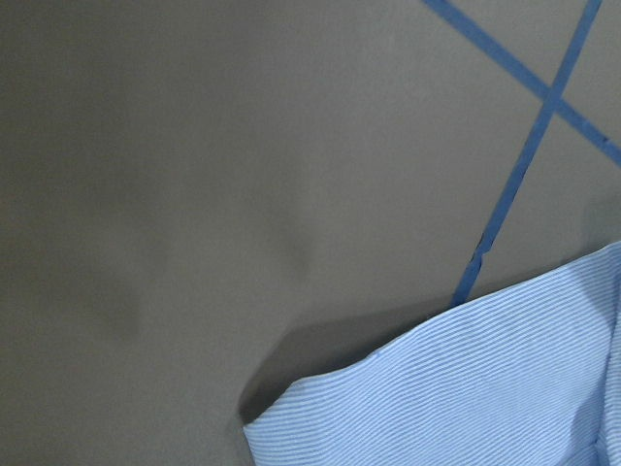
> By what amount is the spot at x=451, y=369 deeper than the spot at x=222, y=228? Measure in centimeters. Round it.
4
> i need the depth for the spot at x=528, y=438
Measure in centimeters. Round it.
29
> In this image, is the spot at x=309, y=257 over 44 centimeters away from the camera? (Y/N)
N
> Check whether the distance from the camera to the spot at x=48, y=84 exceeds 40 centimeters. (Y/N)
N
